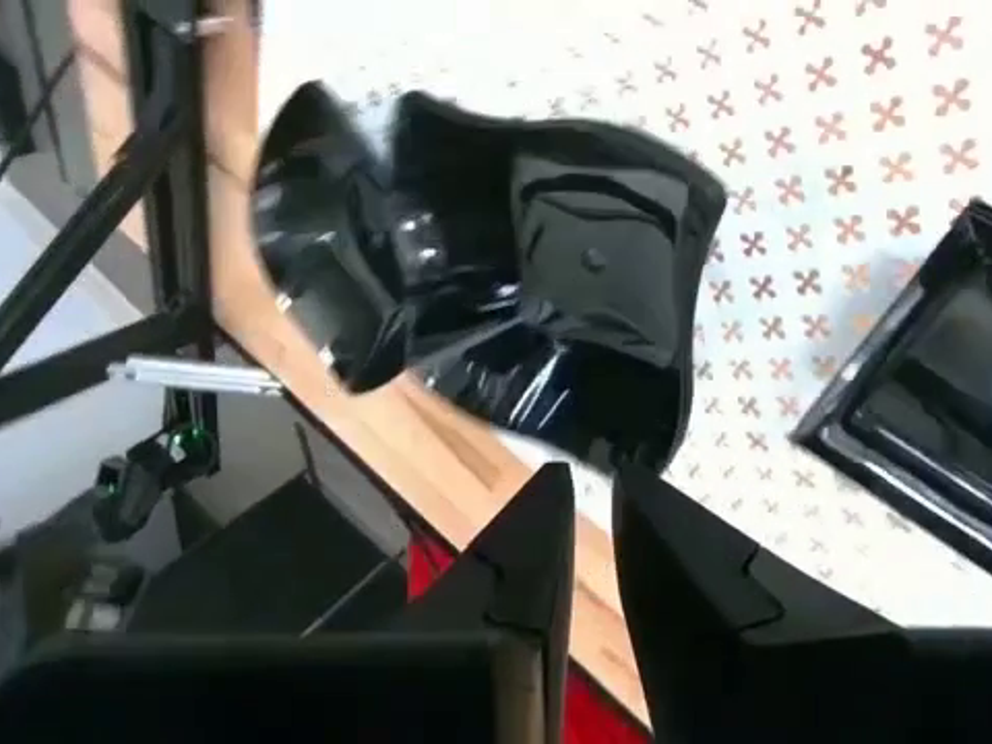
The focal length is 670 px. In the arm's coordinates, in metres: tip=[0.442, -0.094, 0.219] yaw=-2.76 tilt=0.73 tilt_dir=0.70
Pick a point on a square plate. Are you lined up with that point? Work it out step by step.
Square plate: pixel (988, 393)
Where the gripper would land if lowered vertically: (799, 308)
Offset right in the picture ≈ 0.043 m
Offset up in the picture ≈ 0.001 m
Picture right, in the arm's axes = (cos(yaw), sin(yaw)) = (cos(-2.76), sin(-2.76)) = (-0.928, -0.372)
Picture up, in the arm's axes = (-sin(yaw), cos(yaw)) = (0.372, -0.928)
Move = offset right × picture right + offset up × picture up = 0.043 × (-0.928, -0.372) + 0.001 × (0.372, -0.928) = (-0.040, -0.017) m
New position = tip + move = (0.442, -0.094) + (-0.040, -0.017) = (0.402, -0.111) m
Length of the move = √((-0.040)² + (-0.017)²) = 0.043 m
Lined up (within 0.02 m)? 0.043 ≥ 0.02, so no
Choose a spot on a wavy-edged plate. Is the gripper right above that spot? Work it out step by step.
Wavy-edged plate: pixel (505, 261)
Where the gripper would land if lowered vertically: (799, 308)
Offset right in the picture ≈ -0.080 m
Offset up in the picture ≈ -0.004 m
Picture right, in the arm's axes = (cos(yaw), sin(yaw)) = (cos(-2.76), sin(-2.76)) = (-0.928, -0.372)
Picture up, in the arm's axes = (-sin(yaw), cos(yaw)) = (0.372, -0.928)
Move = offset right × picture right + offset up × picture up = -0.080 × (-0.928, -0.372) + (-0.004) × (0.372, -0.928) = (0.073, 0.033) m
New position = tip + move = (0.442, -0.094) + (0.073, 0.033) = (0.515, -0.061) m
Length of the move = √(0.073² + 0.033²) = 0.080 m
Lined up (within 0.02 m)? 0.080 ≥ 0.02, so no
